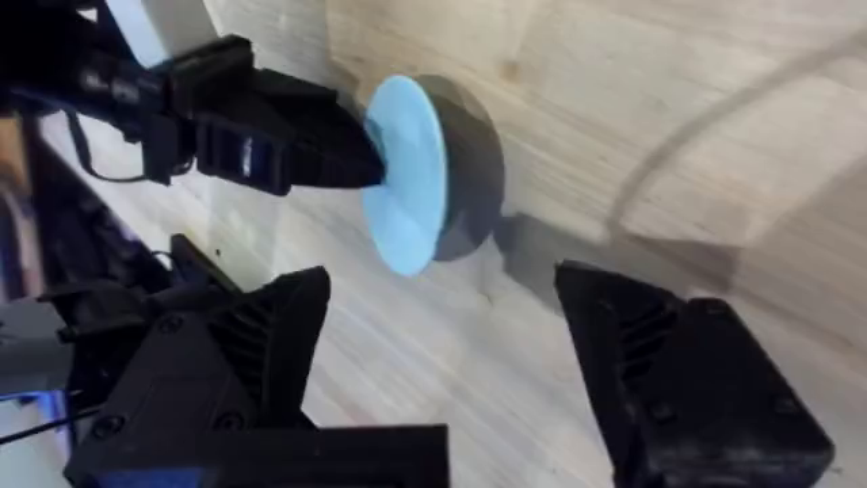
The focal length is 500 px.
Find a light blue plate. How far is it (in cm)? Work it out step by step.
Position in the image: (404, 204)
Opposite edges: (405, 76), (405, 274)
Size in pixels = 274 − 76 = 198 px
Physical size ≈ 11.3 cm
Depth = focal length × physical size / size in pixels = 500 × 11.3 / 198 = 28.5 cm
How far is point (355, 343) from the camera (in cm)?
39.9
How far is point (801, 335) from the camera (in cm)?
20.4
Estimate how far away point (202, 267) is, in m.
0.519
